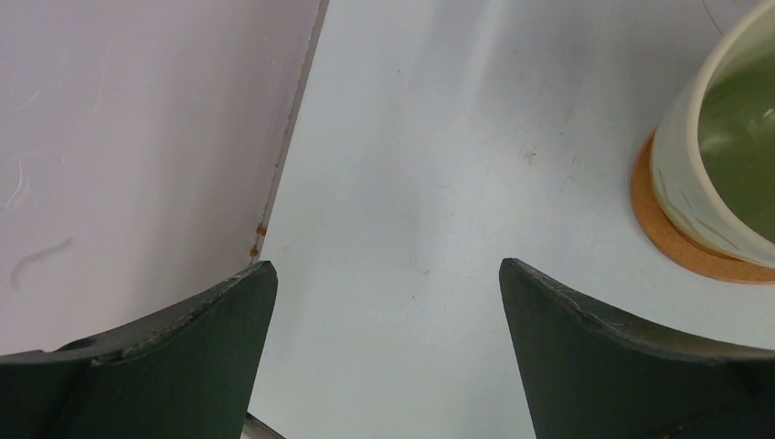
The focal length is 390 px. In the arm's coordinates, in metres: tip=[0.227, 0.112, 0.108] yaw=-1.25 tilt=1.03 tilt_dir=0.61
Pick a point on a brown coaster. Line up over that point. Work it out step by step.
Brown coaster: pixel (701, 260)
Spot straight below the gripper: (458, 265)
Error right in the image ~ 0.118 m
Error up in the image ~ 0.003 m
Image right, in the arm's axes = (cos(yaw), sin(yaw)) = (cos(-1.25), sin(-1.25)) = (0.315, -0.949)
Image up, in the arm's axes = (-sin(yaw), cos(yaw)) = (0.949, 0.315)
Move = error right * image right + error up * image up = 0.118 * (0.315, -0.949) + 0.003 * (0.949, 0.315) = (0.040, -0.111) m
New position = tip + move = (0.227, 0.112) + (0.040, -0.111) = (0.267, 0.001) m
Length of the move = sqrt(0.040**2 + (-0.111)**2) = 0.118 m
Lined up before moving (within 0.02 m)? 0.118 >= 0.02, so no
